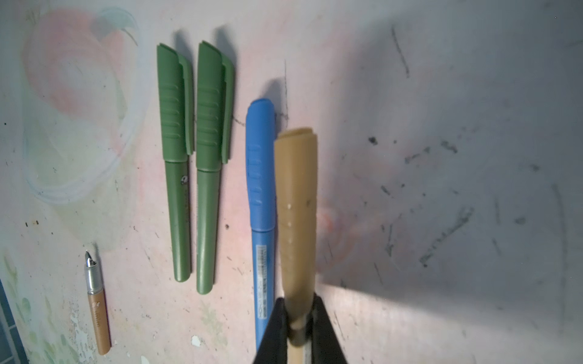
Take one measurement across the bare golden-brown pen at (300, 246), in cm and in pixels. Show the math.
True span ≈ 1.2 cm
Opposite edges: (279, 246), (315, 246)
Span in the image = 315 - 279 = 36 px
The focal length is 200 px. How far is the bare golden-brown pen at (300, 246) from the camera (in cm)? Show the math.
Depth = focal length · true span / span in the image = 200 · 1.2 / 36 = 6.7 cm
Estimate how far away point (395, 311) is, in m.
0.095
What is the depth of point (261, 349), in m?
0.065
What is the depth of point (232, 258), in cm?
13.1
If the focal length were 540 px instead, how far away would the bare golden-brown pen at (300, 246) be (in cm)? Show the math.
Depth = focal length · true span / span in the image = 540 · 1.2 / 36 = 18.0 cm
